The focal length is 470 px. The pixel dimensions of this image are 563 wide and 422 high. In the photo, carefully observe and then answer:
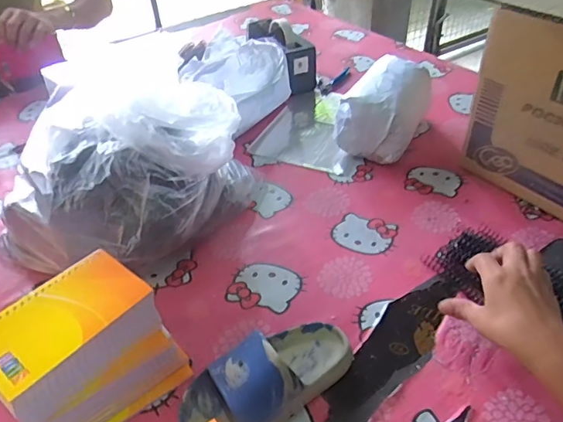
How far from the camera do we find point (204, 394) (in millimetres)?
447

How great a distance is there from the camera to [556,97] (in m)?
0.566

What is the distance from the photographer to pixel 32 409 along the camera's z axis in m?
0.371

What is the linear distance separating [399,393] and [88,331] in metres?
0.292

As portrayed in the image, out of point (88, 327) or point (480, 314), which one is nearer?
point (88, 327)

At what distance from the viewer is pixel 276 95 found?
2.772 ft

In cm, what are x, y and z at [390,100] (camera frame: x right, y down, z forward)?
(16.7, -16.8, 70.9)

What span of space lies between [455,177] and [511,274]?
0.304m

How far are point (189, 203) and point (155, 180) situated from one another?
0.160 feet

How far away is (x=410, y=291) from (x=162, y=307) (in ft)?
0.954

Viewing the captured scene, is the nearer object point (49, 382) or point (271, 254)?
point (49, 382)

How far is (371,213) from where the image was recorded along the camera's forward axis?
26.29 inches

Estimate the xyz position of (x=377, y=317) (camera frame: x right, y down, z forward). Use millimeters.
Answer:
(109, 120, 528)

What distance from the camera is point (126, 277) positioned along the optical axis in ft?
1.428

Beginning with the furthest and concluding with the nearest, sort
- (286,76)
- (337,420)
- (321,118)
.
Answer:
(321,118)
(286,76)
(337,420)

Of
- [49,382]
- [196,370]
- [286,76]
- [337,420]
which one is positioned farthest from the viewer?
[286,76]

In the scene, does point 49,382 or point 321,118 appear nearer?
point 49,382

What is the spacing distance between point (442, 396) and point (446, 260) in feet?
0.575

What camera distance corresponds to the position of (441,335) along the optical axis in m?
0.506

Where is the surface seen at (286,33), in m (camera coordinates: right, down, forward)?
(0.010, -0.349, 0.920)

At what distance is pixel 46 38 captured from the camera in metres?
1.011

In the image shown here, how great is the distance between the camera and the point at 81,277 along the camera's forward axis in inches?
17.24

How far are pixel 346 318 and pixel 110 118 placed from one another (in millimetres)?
329
